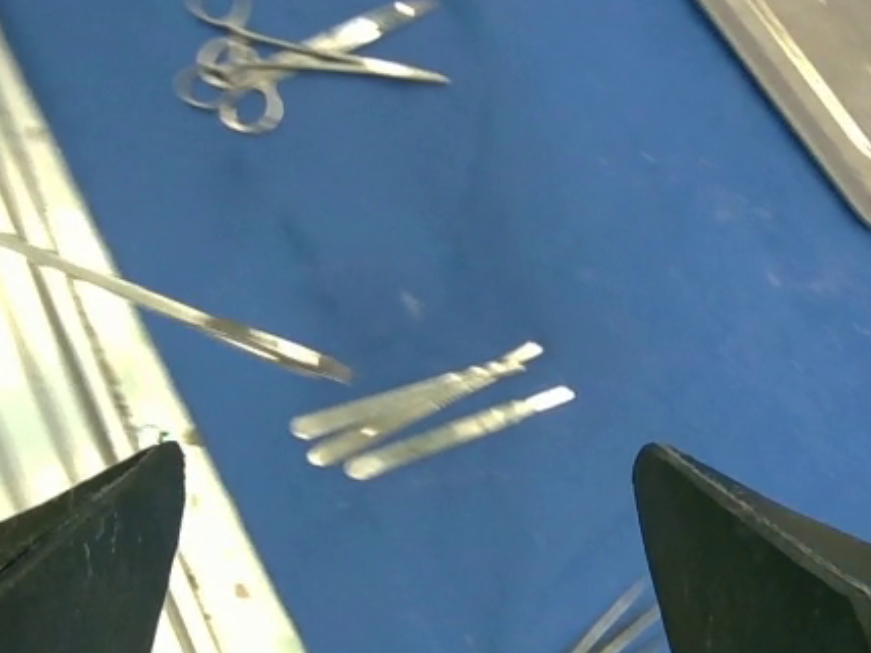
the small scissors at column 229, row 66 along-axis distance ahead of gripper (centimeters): 31.7
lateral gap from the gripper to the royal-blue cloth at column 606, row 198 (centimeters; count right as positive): +10.8
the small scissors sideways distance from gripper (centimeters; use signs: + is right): -10.0
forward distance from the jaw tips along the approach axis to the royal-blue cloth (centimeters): 28.0
